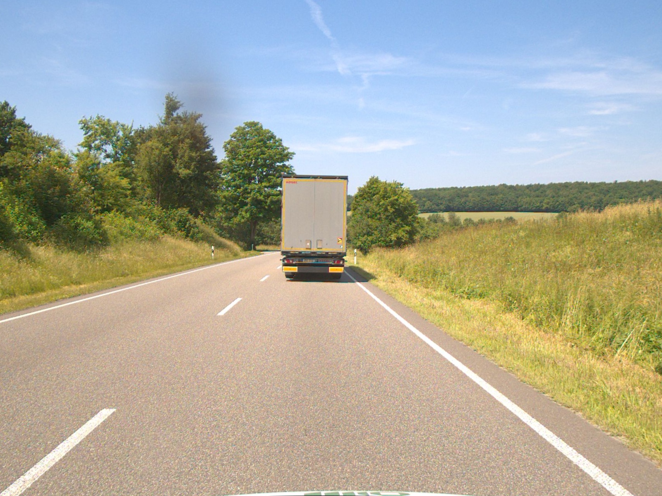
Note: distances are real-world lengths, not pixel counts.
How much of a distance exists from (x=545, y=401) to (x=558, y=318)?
18.6 ft

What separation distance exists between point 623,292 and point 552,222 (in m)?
17.3

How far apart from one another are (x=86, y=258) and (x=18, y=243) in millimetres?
3372

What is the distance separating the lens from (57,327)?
11445 millimetres

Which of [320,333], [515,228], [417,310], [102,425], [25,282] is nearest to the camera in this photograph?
[102,425]

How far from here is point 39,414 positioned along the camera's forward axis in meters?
5.83

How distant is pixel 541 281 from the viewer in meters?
14.1

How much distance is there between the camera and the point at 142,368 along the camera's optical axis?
796 centimetres

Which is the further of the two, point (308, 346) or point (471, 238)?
point (471, 238)

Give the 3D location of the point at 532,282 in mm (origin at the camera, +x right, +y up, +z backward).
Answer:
(4360, -716, -14517)

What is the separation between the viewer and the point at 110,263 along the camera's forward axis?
28.7 meters

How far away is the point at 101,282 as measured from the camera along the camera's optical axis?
73.3 feet

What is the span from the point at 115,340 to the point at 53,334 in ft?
3.73

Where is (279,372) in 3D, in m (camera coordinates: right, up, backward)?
(-0.61, -1.40, -7.89)

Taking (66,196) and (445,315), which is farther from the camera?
(66,196)

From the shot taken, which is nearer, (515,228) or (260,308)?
(260,308)

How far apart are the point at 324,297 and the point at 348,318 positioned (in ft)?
15.8

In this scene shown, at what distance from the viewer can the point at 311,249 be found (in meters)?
24.9

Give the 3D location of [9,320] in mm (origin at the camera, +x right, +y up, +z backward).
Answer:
(-6012, -1286, -12416)

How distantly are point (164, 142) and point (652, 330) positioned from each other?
199ft

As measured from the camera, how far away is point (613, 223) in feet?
73.6

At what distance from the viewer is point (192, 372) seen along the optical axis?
779 cm

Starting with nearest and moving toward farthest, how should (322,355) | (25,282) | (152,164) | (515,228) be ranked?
(322,355), (25,282), (515,228), (152,164)
